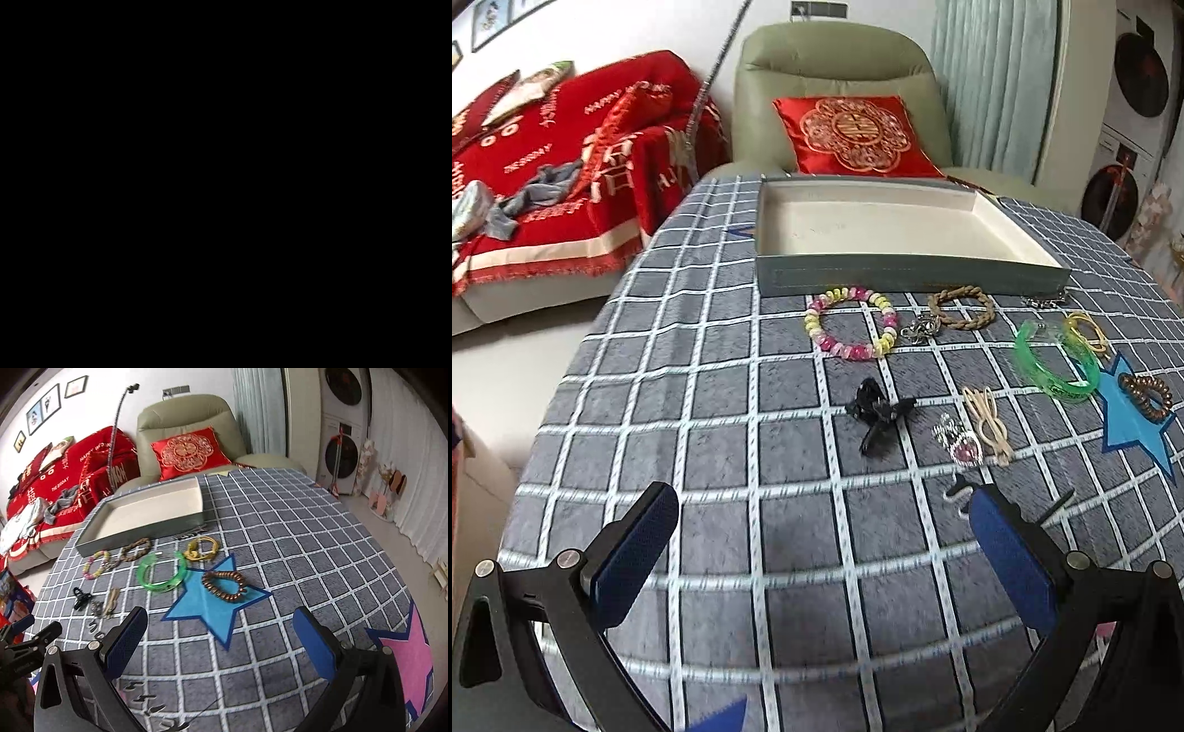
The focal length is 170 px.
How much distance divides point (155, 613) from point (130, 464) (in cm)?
144.9

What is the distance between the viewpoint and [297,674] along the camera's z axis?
13.2 centimetres

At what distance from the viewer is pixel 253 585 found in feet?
0.710

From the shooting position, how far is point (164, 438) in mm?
932

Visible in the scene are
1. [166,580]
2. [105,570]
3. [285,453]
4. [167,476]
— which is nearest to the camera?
[166,580]

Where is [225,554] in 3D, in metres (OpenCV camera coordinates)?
(0.009, -0.007, 0.259)

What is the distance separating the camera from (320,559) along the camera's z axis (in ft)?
0.760

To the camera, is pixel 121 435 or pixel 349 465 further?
pixel 349 465

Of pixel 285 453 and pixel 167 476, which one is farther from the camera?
pixel 285 453

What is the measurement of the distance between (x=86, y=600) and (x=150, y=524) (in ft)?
0.571

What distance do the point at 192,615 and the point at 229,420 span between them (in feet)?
4.410

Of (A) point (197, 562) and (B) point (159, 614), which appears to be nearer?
(B) point (159, 614)

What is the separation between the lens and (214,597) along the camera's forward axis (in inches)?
8.27

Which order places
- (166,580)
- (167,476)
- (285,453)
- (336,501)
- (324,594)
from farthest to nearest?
1. (285,453)
2. (167,476)
3. (336,501)
4. (166,580)
5. (324,594)

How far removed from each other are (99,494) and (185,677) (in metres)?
1.048

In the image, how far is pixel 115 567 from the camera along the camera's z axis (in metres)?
0.264

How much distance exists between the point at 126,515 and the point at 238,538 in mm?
300

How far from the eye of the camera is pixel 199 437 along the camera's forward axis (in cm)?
87.6

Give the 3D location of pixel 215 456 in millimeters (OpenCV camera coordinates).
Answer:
(-23, -593, 868)

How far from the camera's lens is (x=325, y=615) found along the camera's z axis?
0.172 m

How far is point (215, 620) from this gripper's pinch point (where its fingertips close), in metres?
0.068

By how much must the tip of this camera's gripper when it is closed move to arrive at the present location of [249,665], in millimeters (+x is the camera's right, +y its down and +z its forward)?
(30, 70, 18)

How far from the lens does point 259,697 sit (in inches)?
4.78

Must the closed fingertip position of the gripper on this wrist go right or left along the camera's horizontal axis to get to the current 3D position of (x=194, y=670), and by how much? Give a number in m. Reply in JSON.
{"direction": "left", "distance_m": 0.027}

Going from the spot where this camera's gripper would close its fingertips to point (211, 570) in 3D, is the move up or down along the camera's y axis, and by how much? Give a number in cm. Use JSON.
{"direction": "up", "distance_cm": 2.1}

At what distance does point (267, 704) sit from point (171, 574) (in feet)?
0.677

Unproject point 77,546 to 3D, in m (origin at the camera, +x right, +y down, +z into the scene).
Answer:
(-0.303, -0.026, 0.273)
